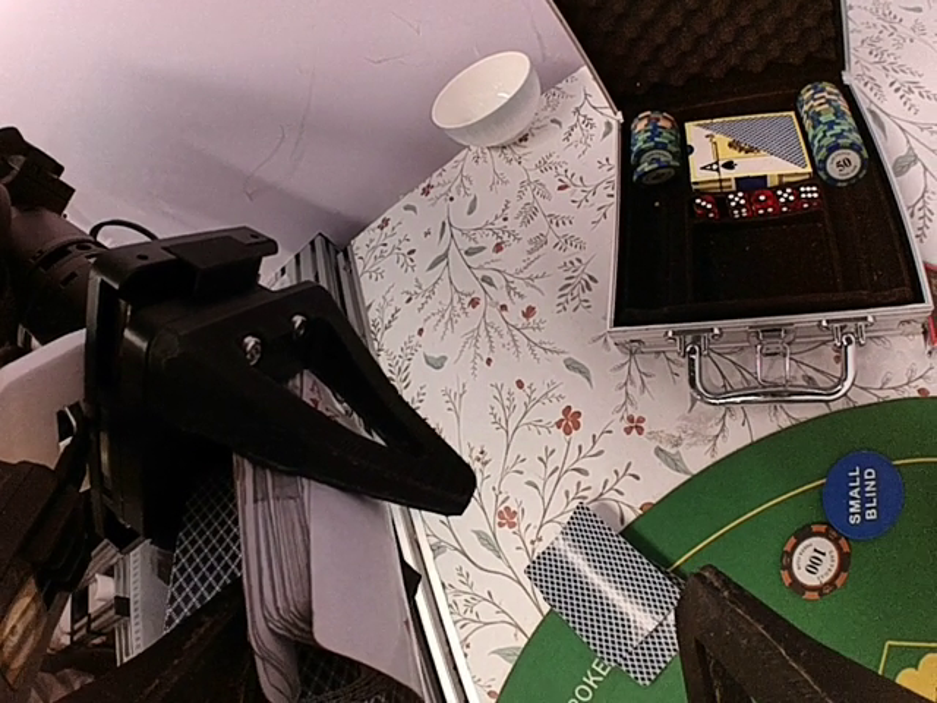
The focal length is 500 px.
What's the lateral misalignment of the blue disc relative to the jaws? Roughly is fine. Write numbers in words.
Twenty-one centimetres to the right
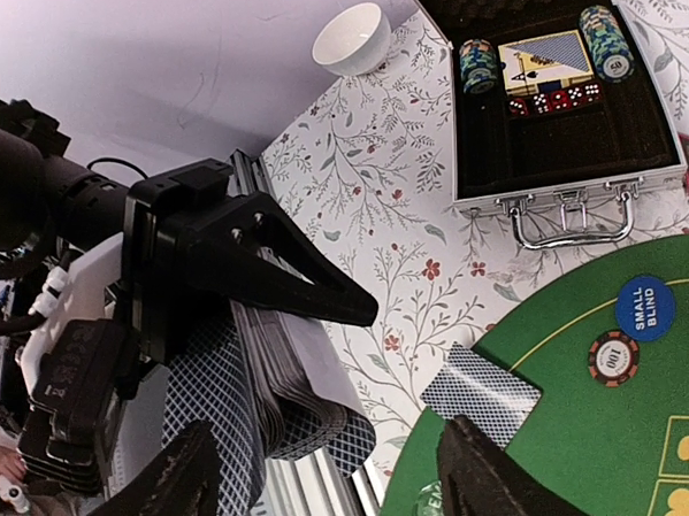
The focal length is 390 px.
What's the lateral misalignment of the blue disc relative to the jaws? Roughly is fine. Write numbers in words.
Twenty-three centimetres to the right
